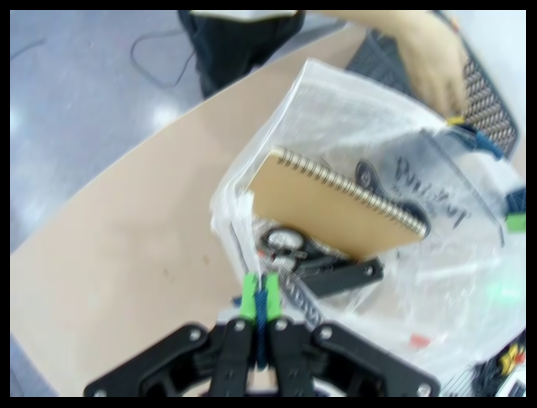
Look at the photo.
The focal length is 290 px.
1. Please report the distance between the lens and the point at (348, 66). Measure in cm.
Somewhere near 42.8cm.
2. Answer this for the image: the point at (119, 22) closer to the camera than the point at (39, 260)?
No.
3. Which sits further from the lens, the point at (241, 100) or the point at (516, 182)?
I'd go with the point at (241, 100).
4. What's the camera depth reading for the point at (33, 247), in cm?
It's about 34.3cm away.
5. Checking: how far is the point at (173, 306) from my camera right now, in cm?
37.9cm.
